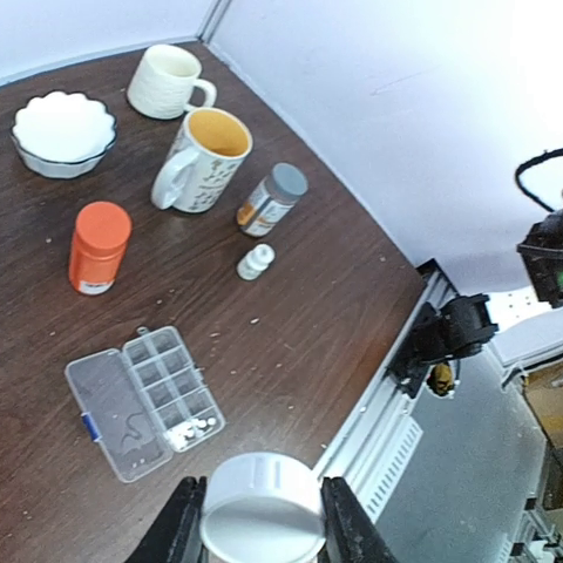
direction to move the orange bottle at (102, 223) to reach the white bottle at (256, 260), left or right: right
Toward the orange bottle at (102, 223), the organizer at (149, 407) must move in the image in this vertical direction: up.
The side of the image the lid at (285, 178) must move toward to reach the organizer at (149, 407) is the left.
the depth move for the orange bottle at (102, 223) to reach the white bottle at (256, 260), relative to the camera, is farther
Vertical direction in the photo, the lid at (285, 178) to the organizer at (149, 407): down.
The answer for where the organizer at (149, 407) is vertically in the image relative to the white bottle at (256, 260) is down.
